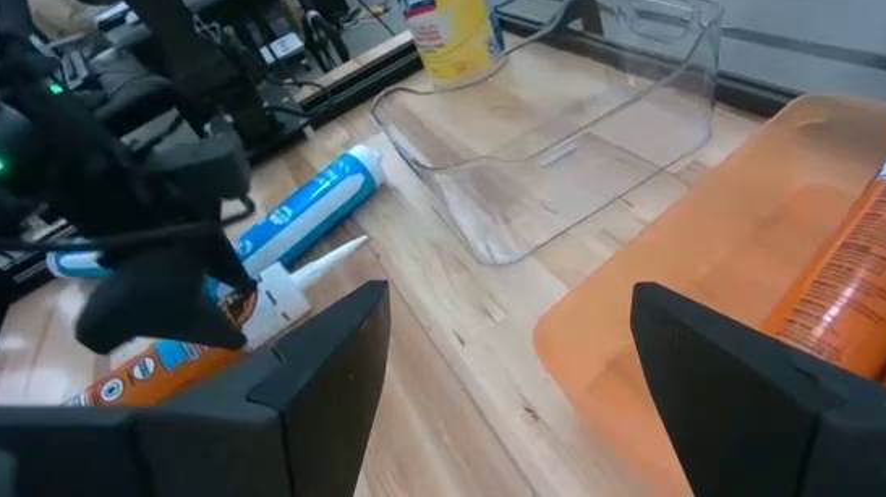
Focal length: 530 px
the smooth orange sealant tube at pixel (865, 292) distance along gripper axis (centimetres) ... 4.1
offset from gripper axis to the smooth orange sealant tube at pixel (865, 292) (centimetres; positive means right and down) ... (10.9, 2.2)
